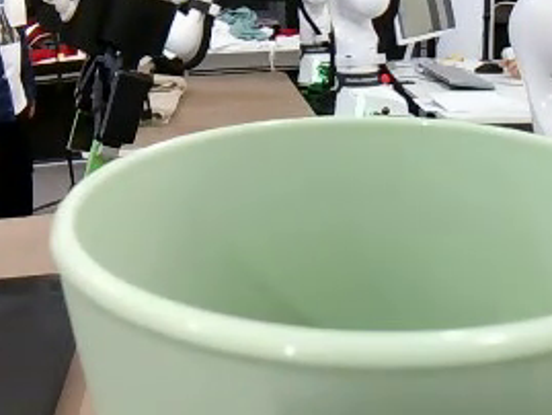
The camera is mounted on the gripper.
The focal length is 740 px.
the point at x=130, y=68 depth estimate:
23.7 inches
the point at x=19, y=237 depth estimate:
33.9 inches
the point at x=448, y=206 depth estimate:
5.1 inches
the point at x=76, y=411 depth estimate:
19.5 inches
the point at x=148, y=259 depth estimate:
4.5 inches
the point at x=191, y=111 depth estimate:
81.9 inches
